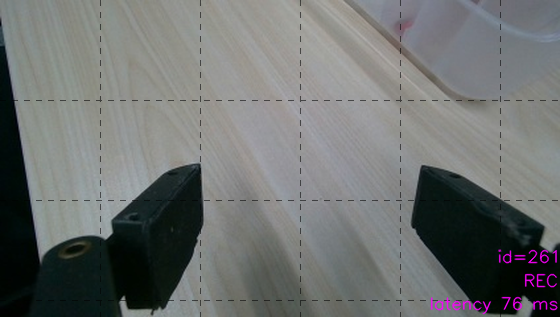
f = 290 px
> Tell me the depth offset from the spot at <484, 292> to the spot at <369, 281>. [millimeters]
About 54mm
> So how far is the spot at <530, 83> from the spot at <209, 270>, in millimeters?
About 210mm
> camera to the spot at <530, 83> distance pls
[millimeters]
About 172mm
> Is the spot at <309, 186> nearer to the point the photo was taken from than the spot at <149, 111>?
Yes
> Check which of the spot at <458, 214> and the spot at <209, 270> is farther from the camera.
The spot at <209, 270>
